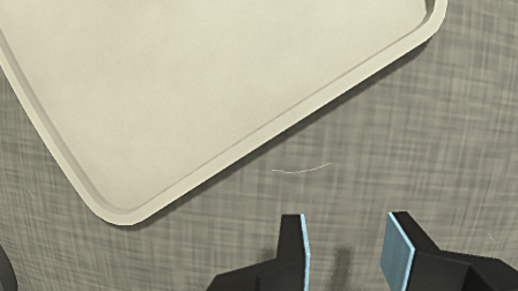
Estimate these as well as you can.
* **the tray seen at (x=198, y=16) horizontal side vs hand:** Left
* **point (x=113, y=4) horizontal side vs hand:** Left
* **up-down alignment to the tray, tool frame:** Up by 8.3 cm
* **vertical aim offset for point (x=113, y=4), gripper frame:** Up by 9.3 cm
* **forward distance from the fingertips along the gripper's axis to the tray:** 5.1 cm
